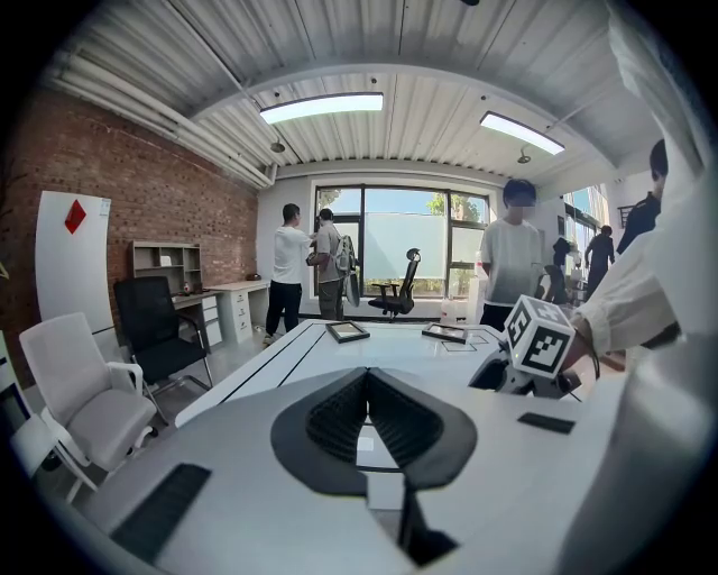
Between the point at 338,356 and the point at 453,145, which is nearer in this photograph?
the point at 338,356

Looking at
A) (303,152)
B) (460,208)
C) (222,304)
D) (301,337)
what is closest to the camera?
(301,337)

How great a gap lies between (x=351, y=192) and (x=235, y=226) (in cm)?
220.0

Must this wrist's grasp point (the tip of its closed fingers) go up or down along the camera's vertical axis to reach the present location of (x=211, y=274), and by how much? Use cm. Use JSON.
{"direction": "up", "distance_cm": 25.5}

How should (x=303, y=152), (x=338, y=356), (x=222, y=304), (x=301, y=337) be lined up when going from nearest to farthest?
(x=338, y=356) < (x=301, y=337) < (x=222, y=304) < (x=303, y=152)

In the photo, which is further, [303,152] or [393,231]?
[393,231]

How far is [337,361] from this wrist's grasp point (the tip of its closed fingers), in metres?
0.341

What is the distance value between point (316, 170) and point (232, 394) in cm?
339.0

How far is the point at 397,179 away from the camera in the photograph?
108.46 inches

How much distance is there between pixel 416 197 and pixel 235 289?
11.270ft

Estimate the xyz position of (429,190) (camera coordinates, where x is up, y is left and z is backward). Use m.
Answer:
(1.952, -1.291, -2.990)

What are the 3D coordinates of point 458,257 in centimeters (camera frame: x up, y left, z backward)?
(62.5, -190.2, -316.0)

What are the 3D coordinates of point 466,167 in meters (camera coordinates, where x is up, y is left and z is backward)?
(2.266, -1.913, -2.516)

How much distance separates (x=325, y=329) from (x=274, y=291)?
1.434m

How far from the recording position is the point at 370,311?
3083mm

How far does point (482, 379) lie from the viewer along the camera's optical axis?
0.253 meters

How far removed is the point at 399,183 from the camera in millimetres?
2916

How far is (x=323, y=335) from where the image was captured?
572 millimetres

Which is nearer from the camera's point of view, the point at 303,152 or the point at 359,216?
the point at 303,152

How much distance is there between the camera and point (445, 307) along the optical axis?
2.811 meters

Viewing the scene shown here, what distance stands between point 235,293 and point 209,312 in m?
0.402

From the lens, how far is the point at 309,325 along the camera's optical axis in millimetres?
657

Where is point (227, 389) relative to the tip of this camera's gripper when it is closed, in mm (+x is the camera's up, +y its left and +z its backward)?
(-151, 286, -151)

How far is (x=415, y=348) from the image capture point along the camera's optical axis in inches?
19.16

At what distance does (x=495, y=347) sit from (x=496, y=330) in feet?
0.563

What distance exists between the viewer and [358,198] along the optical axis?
3074mm

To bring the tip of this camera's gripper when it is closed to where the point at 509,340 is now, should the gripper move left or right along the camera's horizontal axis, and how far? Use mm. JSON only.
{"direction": "right", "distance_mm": 198}
